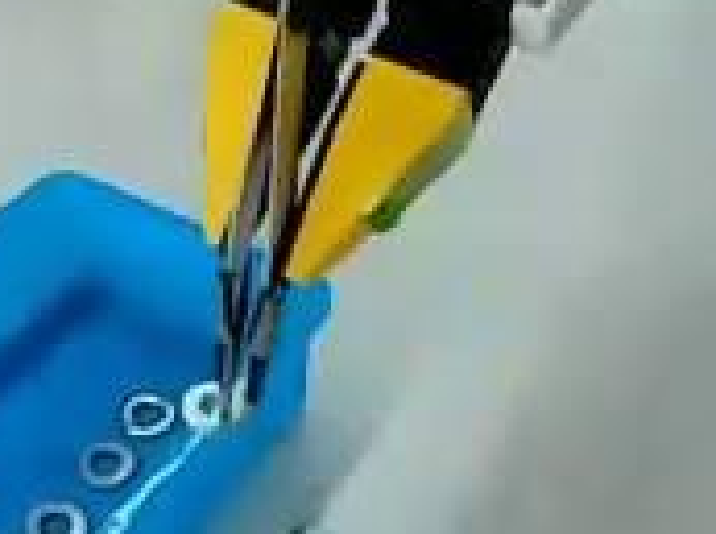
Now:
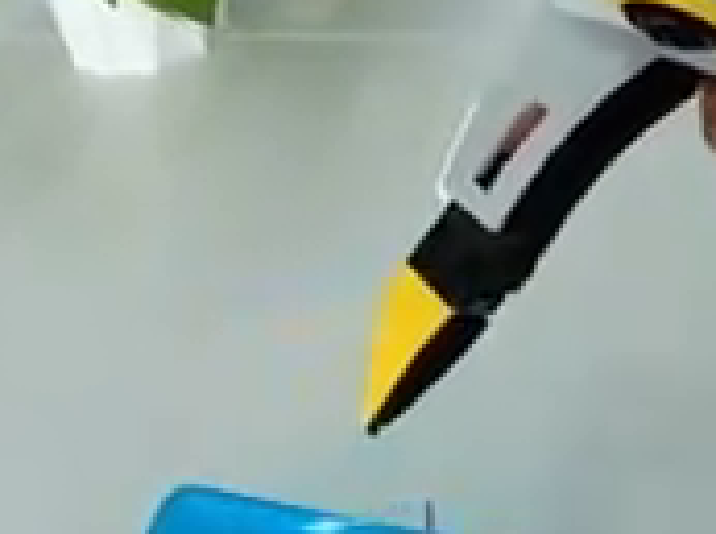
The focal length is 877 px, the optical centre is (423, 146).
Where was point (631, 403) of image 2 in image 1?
[493, 262]
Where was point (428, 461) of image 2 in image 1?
hidden
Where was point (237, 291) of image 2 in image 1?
[178, 98]
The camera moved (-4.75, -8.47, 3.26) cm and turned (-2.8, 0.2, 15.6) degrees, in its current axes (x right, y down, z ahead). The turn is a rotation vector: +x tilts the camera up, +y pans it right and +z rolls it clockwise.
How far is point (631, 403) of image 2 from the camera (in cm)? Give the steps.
In image 1: (493, 262)
Lens distortion: too large to triangulate
Estimated depth ≈ 34.6 cm
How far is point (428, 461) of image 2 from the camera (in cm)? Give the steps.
In image 1: hidden, so can't triangulate
Estimated depth ≈ 33.5 cm
